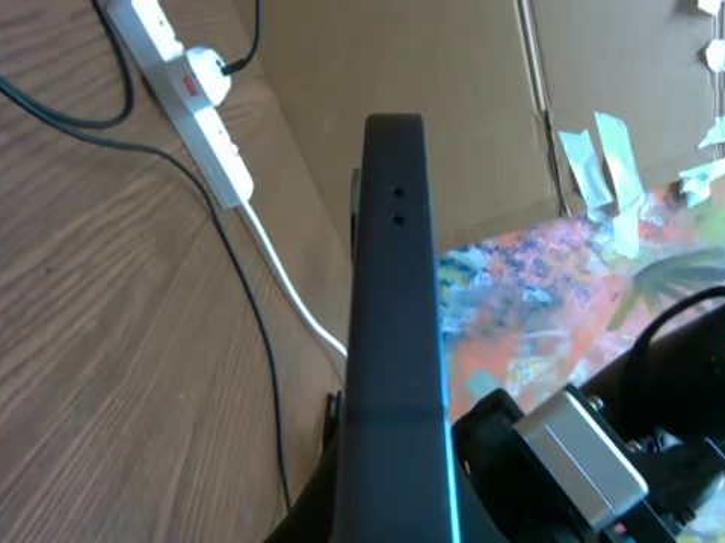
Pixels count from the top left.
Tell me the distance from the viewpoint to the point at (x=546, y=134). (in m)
Maybe 0.896 m.

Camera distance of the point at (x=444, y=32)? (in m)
That's 0.812 m.

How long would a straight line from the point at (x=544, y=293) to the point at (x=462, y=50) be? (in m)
It's about 0.550 m.

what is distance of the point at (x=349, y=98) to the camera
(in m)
0.868 m or so.

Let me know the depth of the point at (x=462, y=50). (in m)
Looks like 0.825 m.

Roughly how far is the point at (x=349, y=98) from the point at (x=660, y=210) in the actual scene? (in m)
Roughly 0.670 m in a straight line.

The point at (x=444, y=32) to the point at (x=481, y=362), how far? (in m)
That's roughly 0.736 m.

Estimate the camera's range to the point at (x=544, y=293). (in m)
Approximately 1.076 m.

